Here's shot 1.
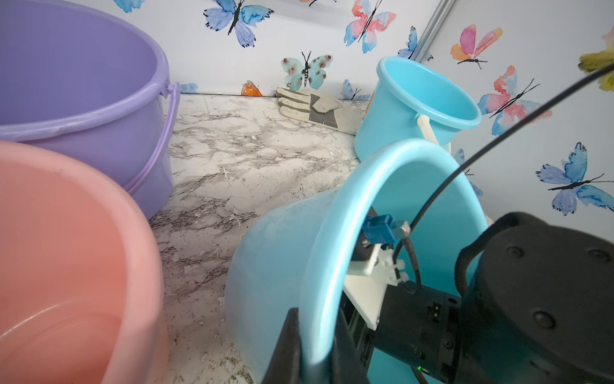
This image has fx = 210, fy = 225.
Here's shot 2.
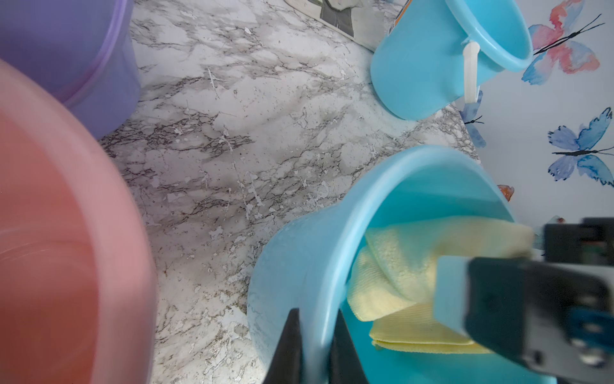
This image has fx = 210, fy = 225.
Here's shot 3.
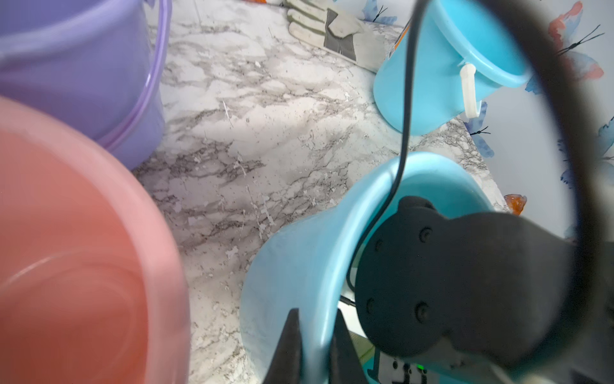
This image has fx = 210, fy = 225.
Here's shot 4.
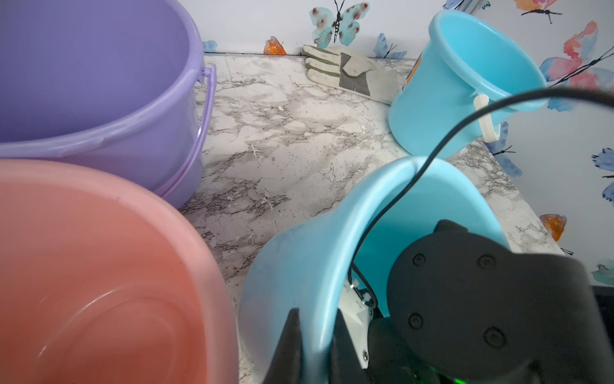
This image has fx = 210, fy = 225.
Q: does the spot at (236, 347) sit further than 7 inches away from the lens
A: Nope.
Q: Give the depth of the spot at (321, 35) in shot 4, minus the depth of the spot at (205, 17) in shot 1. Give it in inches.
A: 3.8 inches.
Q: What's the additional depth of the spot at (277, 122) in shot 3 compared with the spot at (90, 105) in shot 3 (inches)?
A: ~8.2 inches.
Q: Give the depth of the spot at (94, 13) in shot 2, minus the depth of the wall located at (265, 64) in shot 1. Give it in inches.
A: -15.9 inches.
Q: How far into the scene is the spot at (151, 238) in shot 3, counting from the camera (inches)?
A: ~3.6 inches.
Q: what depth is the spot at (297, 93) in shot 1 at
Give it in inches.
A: ~23.1 inches.
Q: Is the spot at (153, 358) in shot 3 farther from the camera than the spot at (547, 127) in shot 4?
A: Nope.
